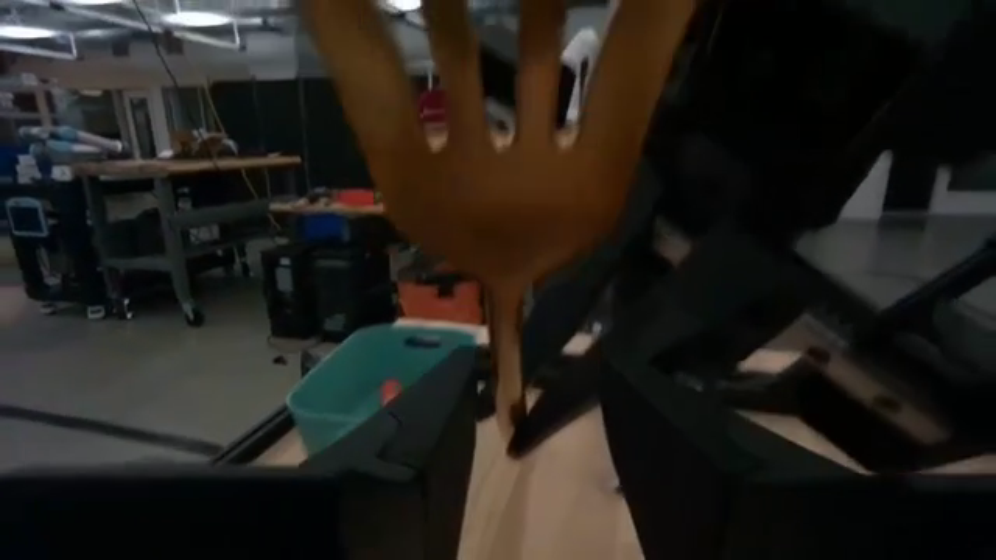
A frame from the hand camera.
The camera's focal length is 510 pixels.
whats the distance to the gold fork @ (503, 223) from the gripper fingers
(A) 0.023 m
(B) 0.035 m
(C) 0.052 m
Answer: (B) 0.035 m
